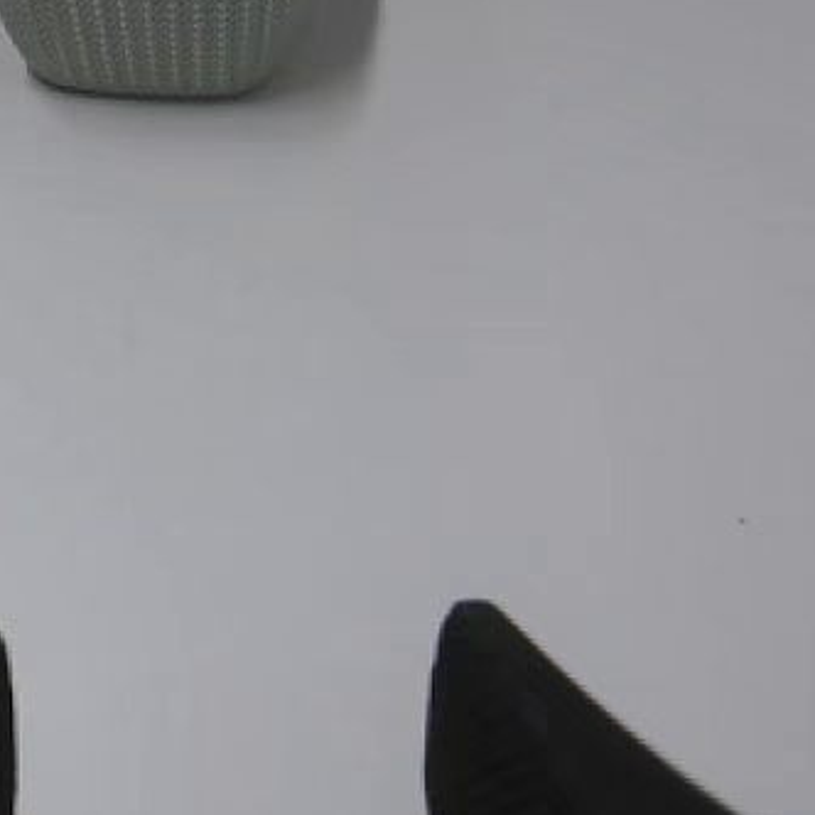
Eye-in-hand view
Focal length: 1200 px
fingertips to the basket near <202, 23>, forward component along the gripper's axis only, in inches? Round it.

17 inches

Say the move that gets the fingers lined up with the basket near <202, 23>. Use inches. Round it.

0 inches left; 1 inch up

